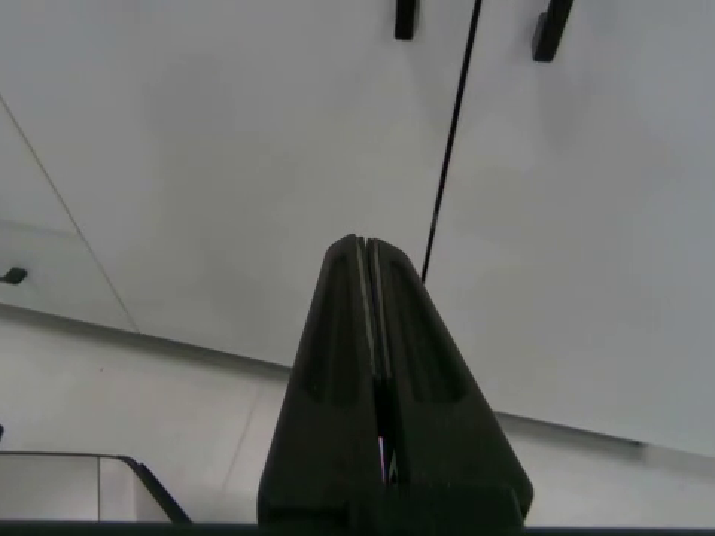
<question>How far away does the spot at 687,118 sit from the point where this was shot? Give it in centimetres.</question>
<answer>around 34.7 cm</answer>
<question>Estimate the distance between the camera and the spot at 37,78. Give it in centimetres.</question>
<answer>around 40.0 cm</answer>
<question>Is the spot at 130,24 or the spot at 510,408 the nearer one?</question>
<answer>the spot at 130,24</answer>
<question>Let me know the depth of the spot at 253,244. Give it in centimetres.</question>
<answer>around 52.3 cm</answer>
